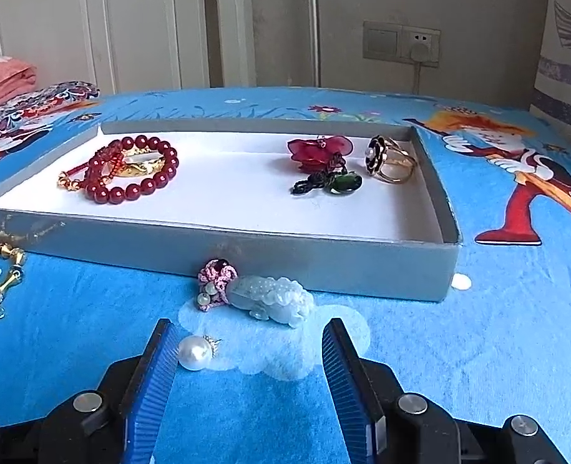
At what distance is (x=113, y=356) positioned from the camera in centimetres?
14.2

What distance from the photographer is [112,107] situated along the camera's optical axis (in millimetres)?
488

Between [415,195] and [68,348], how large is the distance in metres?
0.220

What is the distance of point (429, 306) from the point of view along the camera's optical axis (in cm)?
16.7

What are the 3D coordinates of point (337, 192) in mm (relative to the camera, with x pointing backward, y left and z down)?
(-253, -34, -26)

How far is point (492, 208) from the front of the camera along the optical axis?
24.5 centimetres

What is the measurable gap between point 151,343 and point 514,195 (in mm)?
278

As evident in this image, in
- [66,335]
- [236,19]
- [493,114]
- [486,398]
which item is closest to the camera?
[486,398]

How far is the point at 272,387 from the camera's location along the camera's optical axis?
0.133 meters

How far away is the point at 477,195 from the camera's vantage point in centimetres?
26.0

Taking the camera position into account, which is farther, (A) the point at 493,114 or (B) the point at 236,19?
(B) the point at 236,19

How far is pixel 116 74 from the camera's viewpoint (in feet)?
3.178

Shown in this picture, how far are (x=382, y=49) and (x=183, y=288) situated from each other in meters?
0.782

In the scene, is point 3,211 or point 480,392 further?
point 3,211

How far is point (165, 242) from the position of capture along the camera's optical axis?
174 millimetres

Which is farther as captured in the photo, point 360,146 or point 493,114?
point 493,114

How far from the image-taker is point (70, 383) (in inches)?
5.04

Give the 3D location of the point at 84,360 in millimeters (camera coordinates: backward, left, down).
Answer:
(-138, 83, 54)

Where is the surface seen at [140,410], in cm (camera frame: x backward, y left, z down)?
(-7.4, 3.1, 4.0)

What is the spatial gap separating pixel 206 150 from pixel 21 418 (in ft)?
0.841

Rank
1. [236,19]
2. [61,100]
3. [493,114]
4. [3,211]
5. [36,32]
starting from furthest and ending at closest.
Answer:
[36,32]
[236,19]
[61,100]
[493,114]
[3,211]

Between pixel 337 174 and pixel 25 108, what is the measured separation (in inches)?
29.57

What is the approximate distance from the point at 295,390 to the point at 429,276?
7.5 centimetres
